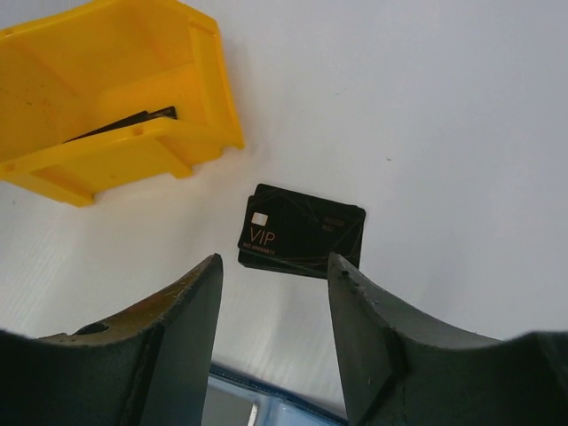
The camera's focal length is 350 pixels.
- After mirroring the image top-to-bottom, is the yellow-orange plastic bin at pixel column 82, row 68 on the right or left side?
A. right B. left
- B
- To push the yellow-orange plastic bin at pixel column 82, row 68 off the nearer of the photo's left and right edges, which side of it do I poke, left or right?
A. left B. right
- B
